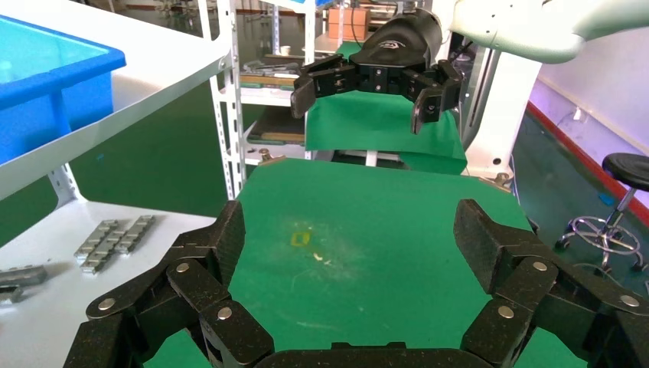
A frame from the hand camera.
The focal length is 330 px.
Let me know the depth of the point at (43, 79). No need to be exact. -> roughly 26 cm
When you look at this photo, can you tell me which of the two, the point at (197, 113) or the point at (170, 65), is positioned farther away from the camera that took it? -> the point at (197, 113)
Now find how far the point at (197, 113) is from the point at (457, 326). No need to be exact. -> roughly 337 cm
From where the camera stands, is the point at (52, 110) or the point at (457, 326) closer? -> the point at (52, 110)
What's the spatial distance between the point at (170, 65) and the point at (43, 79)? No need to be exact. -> roughly 27 cm
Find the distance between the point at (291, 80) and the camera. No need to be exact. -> roughly 176 cm
